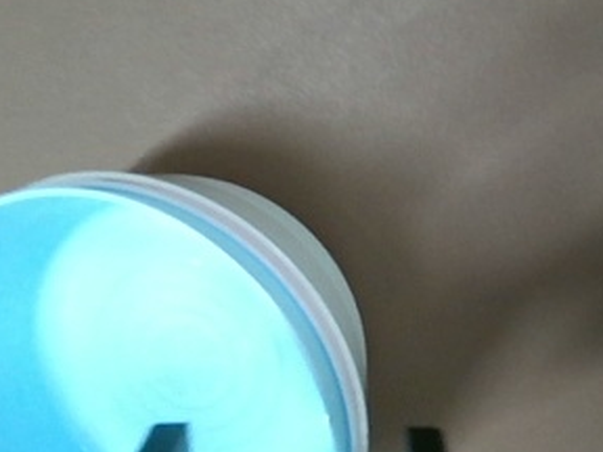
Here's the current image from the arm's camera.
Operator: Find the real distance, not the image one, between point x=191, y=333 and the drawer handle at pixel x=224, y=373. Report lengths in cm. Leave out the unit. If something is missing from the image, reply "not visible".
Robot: not visible
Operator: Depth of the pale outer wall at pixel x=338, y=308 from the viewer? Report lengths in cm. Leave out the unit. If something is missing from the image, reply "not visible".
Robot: 21.4
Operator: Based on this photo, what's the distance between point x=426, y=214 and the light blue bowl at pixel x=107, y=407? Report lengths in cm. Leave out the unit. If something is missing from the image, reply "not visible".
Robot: 11.4
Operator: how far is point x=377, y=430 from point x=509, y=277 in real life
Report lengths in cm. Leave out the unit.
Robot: 6.2
